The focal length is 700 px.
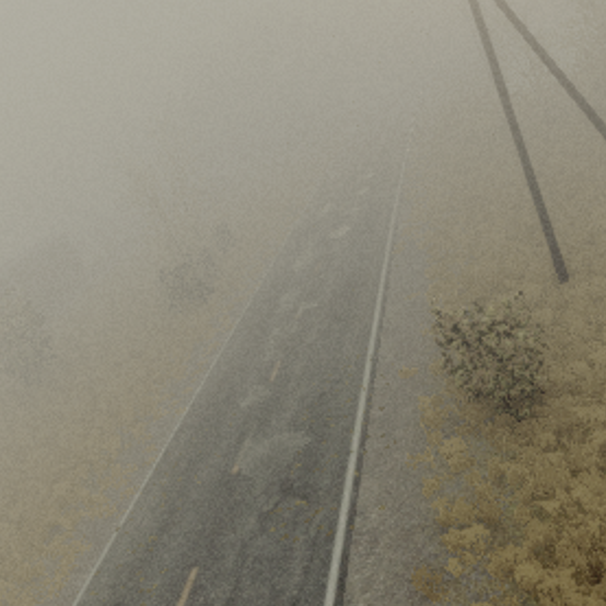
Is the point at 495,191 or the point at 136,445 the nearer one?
the point at 136,445

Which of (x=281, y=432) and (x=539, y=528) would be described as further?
(x=281, y=432)

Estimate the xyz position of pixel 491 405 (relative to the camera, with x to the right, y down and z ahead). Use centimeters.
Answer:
(464, 247, 1926)

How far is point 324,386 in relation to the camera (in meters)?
23.4

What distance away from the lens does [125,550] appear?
19.7 m

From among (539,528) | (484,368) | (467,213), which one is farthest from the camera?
(467,213)

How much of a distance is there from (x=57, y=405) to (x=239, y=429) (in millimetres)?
13999

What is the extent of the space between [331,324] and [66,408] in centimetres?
1295

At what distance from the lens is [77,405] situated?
31586 millimetres

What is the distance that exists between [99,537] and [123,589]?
11.8 feet

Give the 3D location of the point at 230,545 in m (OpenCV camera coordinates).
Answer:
(-1.88, 5.75, 17.84)

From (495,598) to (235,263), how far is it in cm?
3247

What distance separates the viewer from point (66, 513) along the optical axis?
2285 cm

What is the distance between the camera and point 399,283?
29.4 m

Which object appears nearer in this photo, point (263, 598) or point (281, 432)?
point (263, 598)

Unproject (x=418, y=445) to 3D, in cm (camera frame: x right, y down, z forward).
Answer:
(278, 345, 1896)

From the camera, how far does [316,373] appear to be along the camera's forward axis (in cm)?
2453

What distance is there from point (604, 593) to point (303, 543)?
6.31 meters

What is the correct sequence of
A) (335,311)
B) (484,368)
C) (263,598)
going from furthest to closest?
(335,311)
(484,368)
(263,598)
